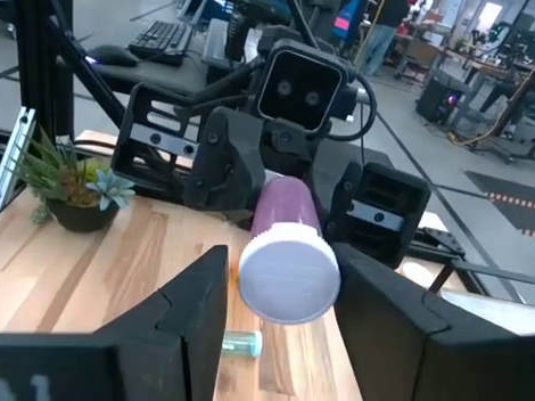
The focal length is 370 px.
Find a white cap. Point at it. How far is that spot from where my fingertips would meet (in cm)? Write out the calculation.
Where the fingertips would meet: at (279, 261), depth ≈ 10.9 cm
White cap: at (288, 264), depth ≈ 9.5 cm
Ahead = object depth - fingertip depth = 9.5 - 10.9 = -1.4 cm
Right of the fingertips ≈ 0.1 cm
Down from the fingertips ≈ -0.2 cm
Straight-line distance = √(ahead² + right² + down²) = √((-1.4)² + 0.1² + (-0.2)²) = 1.4 cm
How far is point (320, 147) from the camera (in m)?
0.203
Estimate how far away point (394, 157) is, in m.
3.419
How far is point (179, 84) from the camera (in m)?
0.893
